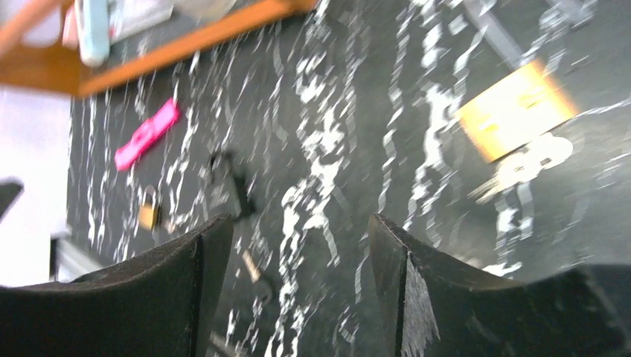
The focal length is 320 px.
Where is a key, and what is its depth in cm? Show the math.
Location: (518, 169)
Edge pixels: (497, 165), (508, 187)
Apparent size = sqrt((508 - 497)^2 + (187 - 165)^2) = 25 px
True size ≈ 1.7 cm
Depth = focal length * true size / apparent size = 320 * 1.7 / 25 = 21.8 cm
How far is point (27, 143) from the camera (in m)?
0.627
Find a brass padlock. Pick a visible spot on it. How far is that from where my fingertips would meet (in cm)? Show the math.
Where the fingertips would meet: pixel (299, 220), depth ≈ 14.9 cm
Brass padlock: pixel (149, 207), depth ≈ 47.5 cm
Forward = object depth - fingertip depth = 47.5 - 14.9 = 32.6 cm
Right of the fingertips ≈ -23.8 cm
Down from the fingertips ≈ 2.1 cm
Total distance = sqrt(forward^2 + right^2 + down^2) = sqrt(32.6^2 + (-23.8)^2 + 2.1^2) = 40.4 cm
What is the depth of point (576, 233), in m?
0.212
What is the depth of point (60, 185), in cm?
67.6
